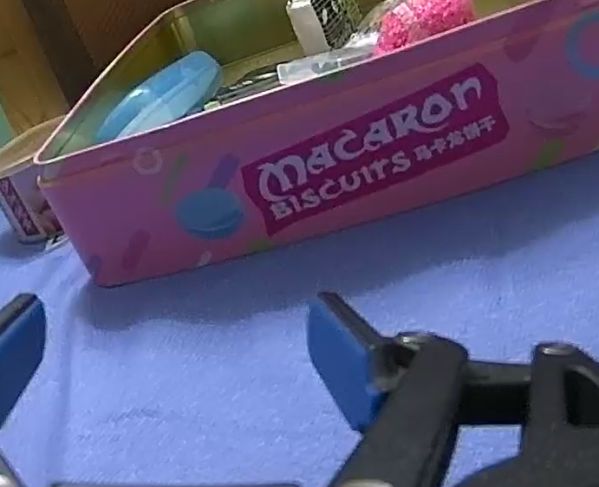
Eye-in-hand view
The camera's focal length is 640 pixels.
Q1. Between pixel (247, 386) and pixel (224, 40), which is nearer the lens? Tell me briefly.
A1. Pixel (247, 386) is in front.

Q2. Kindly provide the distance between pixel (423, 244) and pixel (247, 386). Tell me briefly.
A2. Around 88 millimetres.

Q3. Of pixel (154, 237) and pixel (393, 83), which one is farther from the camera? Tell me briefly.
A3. pixel (154, 237)

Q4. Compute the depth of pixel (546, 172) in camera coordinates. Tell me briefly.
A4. Depth: 258 millimetres.

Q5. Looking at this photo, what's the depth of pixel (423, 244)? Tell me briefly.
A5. That's 252 millimetres.

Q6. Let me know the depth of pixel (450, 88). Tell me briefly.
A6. It's about 240 millimetres away.

